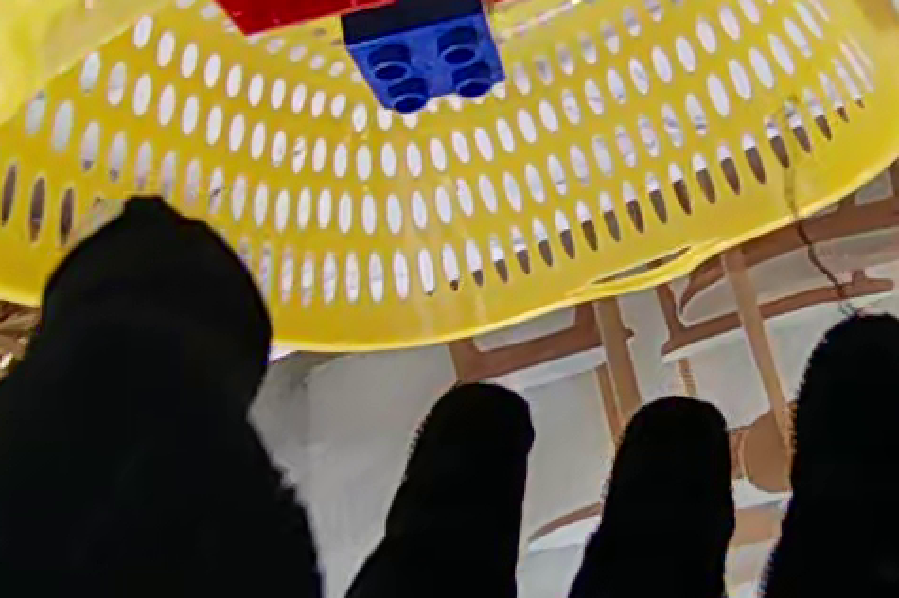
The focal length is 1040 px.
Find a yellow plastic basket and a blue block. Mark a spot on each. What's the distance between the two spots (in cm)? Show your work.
Yellow plastic basket: pixel (616, 158), depth ≈ 26.6 cm
Blue block: pixel (421, 48), depth ≈ 23.0 cm
Gap in the image plane ≈ 4.9 cm
Depth gap = 26.6 − 23.0 = 3.6 cm
Straight-line distance = √(gap in the image plane² + depth gap²) = √(4.9² + 3.6²) = 6.1 cm
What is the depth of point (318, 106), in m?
0.261
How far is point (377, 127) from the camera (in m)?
0.274
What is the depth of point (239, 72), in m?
0.239
